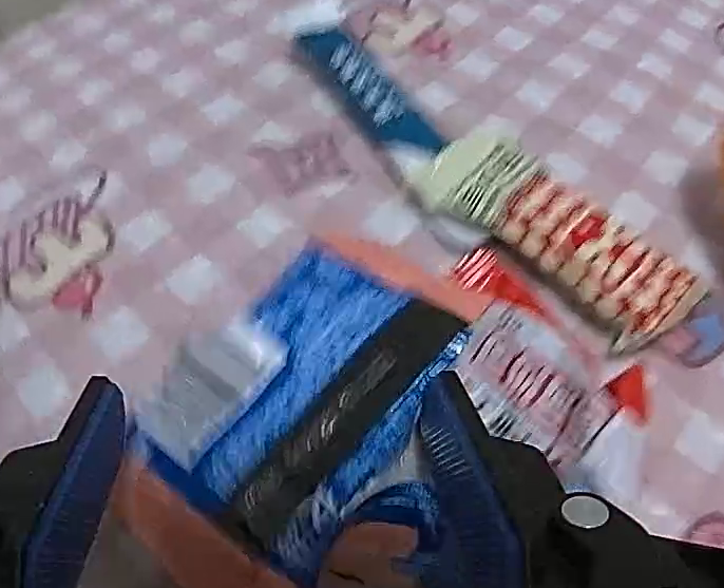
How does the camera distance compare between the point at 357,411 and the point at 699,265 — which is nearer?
the point at 357,411

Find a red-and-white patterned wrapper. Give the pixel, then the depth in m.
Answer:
(588, 246), 0.149 m

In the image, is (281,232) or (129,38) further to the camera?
(129,38)

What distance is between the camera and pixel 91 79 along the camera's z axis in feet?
0.71

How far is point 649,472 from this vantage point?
128mm

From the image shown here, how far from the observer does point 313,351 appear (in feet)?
0.40

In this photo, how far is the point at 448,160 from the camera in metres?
0.17

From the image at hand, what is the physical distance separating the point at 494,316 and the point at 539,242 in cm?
2.8

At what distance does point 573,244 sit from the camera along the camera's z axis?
15.0 cm

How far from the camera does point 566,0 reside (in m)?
0.23

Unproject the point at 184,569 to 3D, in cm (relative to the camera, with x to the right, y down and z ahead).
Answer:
(-3.1, 5.1, 10.8)

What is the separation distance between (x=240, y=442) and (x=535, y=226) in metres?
0.09

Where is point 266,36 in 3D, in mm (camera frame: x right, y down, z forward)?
(-34, -95, 225)

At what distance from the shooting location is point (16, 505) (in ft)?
0.25

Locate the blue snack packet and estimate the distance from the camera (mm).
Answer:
(322, 374), 119 mm

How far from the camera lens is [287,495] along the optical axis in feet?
0.35

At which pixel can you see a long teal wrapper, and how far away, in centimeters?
(363, 91), 18.6 centimeters

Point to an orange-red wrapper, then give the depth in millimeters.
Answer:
(217, 552), 106 millimeters

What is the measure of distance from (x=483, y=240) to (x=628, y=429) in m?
0.07

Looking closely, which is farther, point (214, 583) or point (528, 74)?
point (528, 74)
